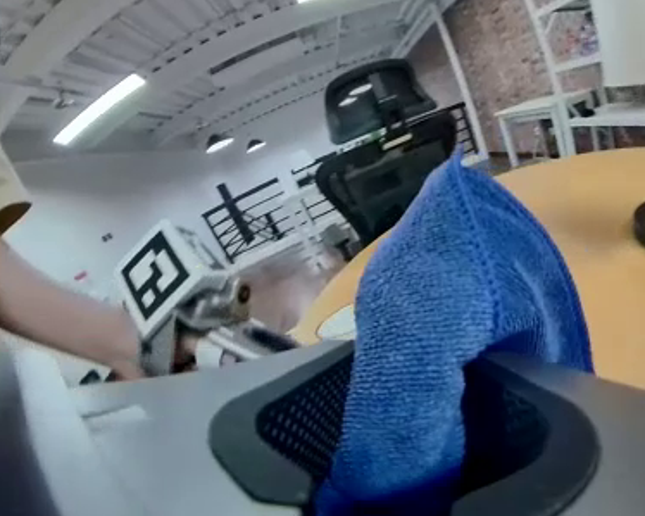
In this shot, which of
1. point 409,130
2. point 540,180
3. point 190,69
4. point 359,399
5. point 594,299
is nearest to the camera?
point 359,399

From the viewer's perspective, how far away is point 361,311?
83mm

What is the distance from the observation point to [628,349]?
4.96 inches

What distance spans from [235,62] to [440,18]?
288.8 cm

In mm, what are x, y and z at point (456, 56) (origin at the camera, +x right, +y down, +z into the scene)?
(1677, -2795, 2597)

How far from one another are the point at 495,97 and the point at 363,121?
3110mm

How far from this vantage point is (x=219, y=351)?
0.617 ft

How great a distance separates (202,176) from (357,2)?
4.388 metres

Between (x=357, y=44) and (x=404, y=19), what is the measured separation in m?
0.926

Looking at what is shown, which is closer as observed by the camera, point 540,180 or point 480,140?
point 540,180

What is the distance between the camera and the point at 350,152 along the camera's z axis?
0.694 meters

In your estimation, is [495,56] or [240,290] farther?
[495,56]

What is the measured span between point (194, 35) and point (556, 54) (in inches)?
151.99

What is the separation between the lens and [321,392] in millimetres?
84

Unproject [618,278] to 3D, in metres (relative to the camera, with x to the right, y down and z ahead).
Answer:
(0.324, 0.041, 0.175)

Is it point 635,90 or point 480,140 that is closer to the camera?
point 635,90

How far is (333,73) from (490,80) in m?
3.024

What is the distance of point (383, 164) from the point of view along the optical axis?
74.7 cm

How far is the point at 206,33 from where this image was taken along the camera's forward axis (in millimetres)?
2471

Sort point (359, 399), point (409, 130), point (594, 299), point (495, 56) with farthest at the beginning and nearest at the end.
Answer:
1. point (495, 56)
2. point (409, 130)
3. point (594, 299)
4. point (359, 399)

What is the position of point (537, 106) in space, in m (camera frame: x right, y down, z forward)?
(1.737, -1.269, 1.444)

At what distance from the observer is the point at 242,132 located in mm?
4939

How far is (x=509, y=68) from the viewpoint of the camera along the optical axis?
1892 millimetres
